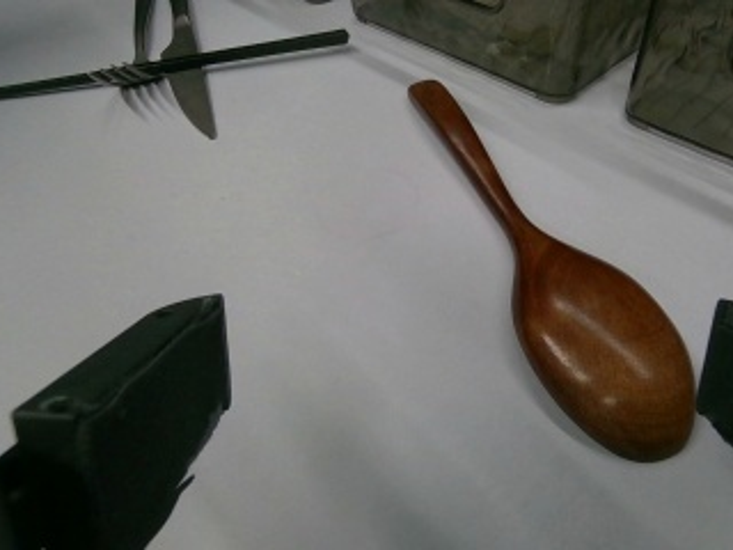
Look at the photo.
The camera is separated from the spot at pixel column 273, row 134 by 22.9 cm.
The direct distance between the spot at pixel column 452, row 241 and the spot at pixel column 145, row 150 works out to 15.4 cm.
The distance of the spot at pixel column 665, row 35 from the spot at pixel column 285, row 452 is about 18.8 cm.
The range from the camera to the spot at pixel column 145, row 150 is 23.8 cm.
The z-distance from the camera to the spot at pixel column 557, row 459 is 12.0 cm.
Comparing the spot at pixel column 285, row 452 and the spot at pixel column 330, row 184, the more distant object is the spot at pixel column 330, row 184.
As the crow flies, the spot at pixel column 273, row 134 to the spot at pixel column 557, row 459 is 17.9 cm.
